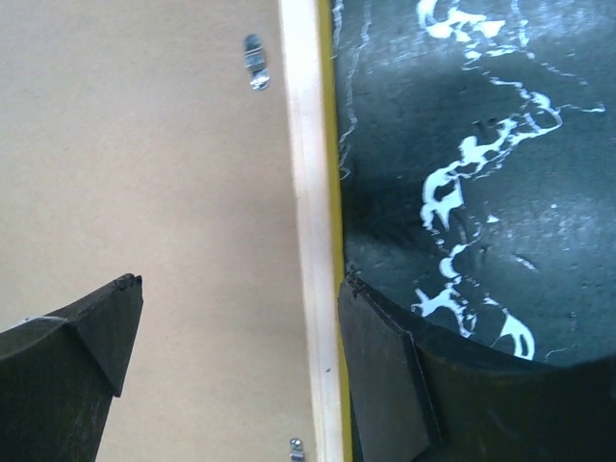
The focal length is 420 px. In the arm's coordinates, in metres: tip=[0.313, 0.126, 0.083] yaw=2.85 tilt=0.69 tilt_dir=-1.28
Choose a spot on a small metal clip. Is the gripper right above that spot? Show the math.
Small metal clip: at (253, 50)
Where the gripper would land: (294, 234)
Gap right in the picture ≈ -0.021 m
Gap up in the picture ≈ 0.084 m
Picture right, in the arm's axes = (cos(yaw), sin(yaw)) = (cos(2.85), sin(2.85)) = (-0.958, 0.287)
Picture up, in the arm's axes = (-sin(yaw), cos(yaw)) = (-0.287, -0.958)
Move = gap right × picture right + gap up × picture up = -0.021 × (-0.958, 0.287) + 0.084 × (-0.287, -0.958) = (-0.004, -0.086) m
Target = tip + move = (0.313, 0.126) + (-0.004, -0.086) = (0.309, 0.040) m
Distance to move = √((-0.004)² + (-0.086)²) = 0.086 m
Lined up (within 0.02 m)? 0.086 ≥ 0.02, so no
